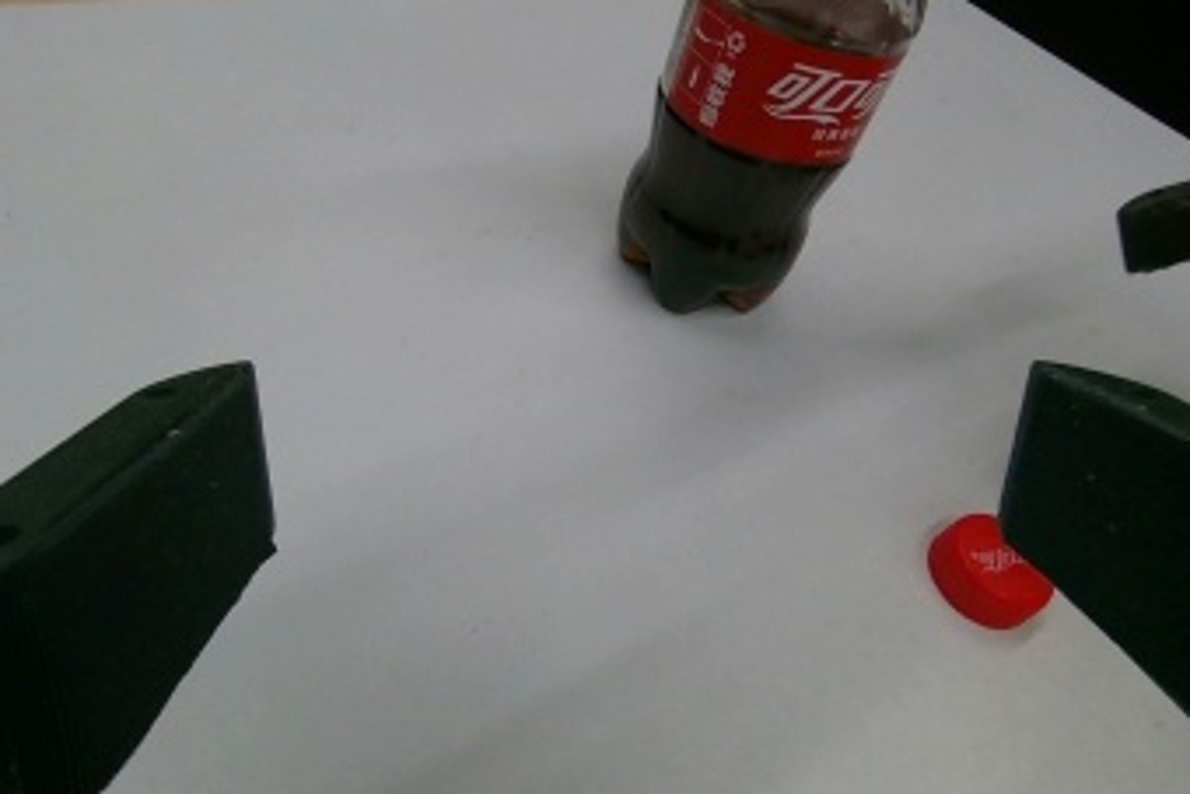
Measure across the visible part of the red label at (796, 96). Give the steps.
True span ≈ 5.5 cm
Endpoints: (676, 55), (868, 121)
Span in pixels = √((868 − 676)² + (121 − 55)²) = 203 px
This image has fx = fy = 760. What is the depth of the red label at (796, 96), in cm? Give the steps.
Distance = focal length × true span ÷ span in pixels = 760 × 5.5 ÷ 203 = 20.6 cm
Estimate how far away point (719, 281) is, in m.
0.245
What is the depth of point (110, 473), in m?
0.066
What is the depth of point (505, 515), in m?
0.196
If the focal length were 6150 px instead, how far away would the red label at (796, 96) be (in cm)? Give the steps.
Distance = focal length × true span ÷ span in pixels = 6150 × 5.5 ÷ 203 = 166.6 cm
